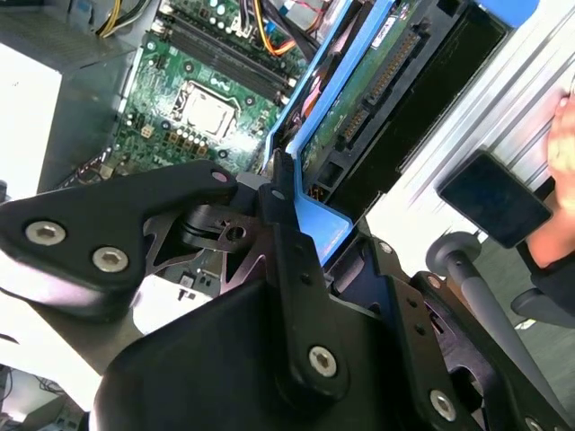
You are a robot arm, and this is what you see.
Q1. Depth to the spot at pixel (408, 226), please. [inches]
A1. It's 20.2 inches away.

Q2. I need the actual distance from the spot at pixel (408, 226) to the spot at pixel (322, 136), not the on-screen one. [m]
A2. 0.403 metres

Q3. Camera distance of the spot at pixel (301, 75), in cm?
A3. About 39.1 centimetres.

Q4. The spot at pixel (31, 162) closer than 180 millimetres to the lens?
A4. No

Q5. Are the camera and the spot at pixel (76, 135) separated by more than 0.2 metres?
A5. Yes

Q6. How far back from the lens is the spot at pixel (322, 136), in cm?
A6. 14.8 centimetres, roughly.

